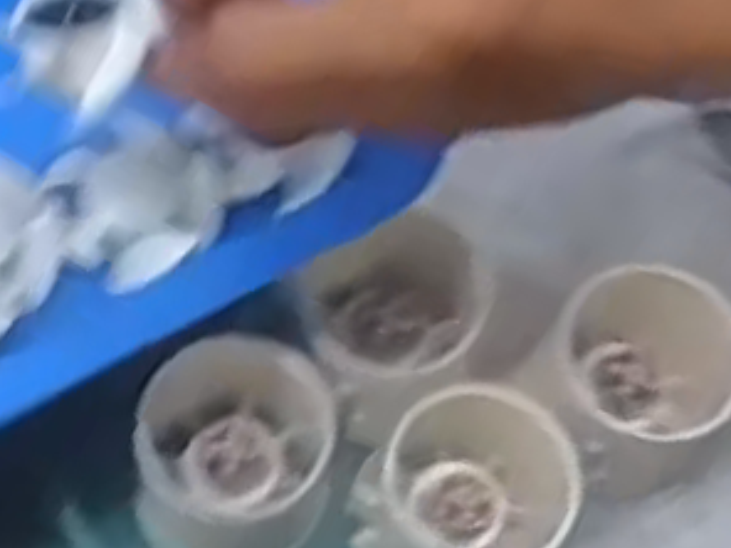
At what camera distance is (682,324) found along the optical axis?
1.558ft

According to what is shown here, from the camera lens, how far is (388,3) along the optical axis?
298 mm

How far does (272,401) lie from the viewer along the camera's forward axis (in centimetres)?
44.7

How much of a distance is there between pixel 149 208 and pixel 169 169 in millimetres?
12

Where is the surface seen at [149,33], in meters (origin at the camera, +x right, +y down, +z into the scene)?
(-0.047, -0.052, 0.335)

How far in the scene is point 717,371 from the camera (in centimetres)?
47.1

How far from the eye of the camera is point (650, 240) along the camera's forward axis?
0.496 meters

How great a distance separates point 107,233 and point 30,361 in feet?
0.151

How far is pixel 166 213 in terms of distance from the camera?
39.7 centimetres

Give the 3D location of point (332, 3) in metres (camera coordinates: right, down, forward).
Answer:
(-0.007, -0.052, 0.303)

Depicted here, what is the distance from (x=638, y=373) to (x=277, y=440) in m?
0.104

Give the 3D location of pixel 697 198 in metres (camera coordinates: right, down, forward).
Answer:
(0.103, -0.023, 0.497)

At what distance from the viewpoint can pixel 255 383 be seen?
1.466ft

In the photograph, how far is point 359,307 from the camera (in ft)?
1.476

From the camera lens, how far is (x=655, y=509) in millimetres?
463

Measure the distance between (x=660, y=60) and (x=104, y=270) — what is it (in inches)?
5.69

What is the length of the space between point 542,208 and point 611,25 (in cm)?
16.3

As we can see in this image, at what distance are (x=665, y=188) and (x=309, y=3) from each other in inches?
8.56
